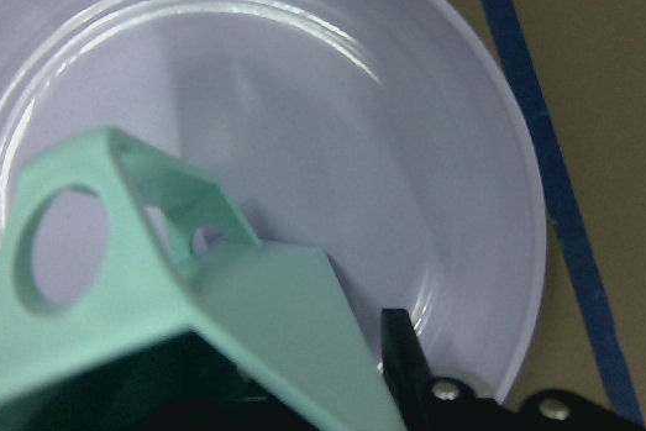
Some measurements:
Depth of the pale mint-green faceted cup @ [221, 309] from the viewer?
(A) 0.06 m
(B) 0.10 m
B
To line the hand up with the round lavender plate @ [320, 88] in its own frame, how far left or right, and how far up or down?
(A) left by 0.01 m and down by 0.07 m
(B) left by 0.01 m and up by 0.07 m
B
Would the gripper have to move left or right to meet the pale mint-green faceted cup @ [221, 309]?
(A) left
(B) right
A
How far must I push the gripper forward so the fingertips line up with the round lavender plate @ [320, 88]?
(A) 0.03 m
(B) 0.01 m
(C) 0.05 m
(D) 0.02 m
A
